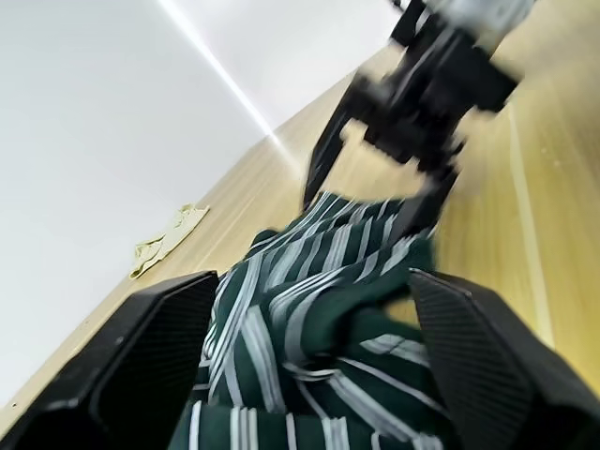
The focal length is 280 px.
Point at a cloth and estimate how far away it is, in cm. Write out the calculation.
Position in the image: (151, 250)
Edge pixels: (133, 265), (200, 209)
Span in the image = √((200 − 133)² + (265 − 209)²) = 87 px
Physical span ≈ 20.0 cm
Distance from the camera = focal length × physical span / span in the image = 280 × 20.0 / 87 = 64.4 cm
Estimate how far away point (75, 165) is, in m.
0.633
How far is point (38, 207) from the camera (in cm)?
57.6
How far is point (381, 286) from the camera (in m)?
0.181
